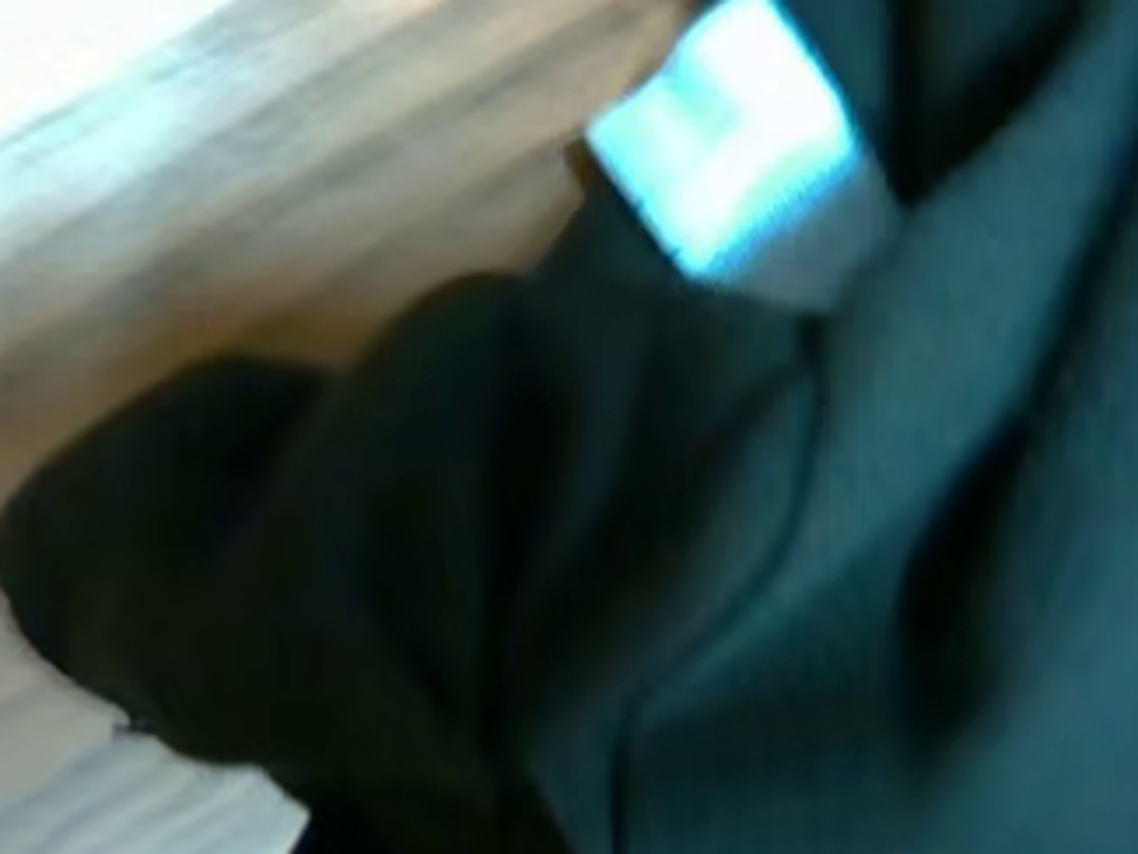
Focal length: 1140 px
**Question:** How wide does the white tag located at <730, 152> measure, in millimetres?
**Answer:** 27 mm

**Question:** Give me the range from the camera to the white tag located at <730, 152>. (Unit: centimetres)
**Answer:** 13.0 cm

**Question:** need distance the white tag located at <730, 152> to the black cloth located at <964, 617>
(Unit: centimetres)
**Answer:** 6.4 cm

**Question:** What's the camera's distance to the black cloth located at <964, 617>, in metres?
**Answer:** 0.138 m

